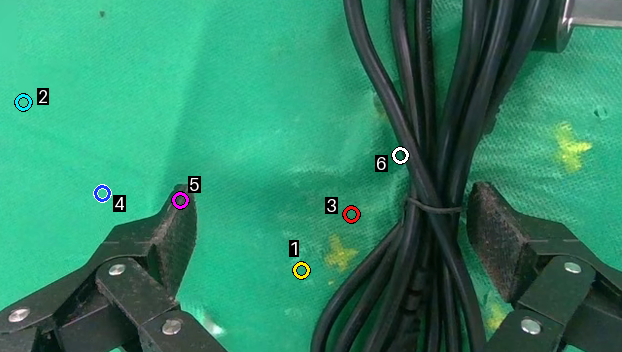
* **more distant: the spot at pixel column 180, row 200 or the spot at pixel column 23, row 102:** the spot at pixel column 23, row 102
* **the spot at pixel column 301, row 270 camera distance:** 0.17 m
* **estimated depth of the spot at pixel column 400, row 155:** 0.16 m
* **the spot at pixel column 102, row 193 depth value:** 0.19 m
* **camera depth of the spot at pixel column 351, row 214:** 0.16 m
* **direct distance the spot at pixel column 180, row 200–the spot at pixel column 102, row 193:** 0.07 m
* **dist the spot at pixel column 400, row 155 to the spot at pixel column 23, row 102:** 0.18 m
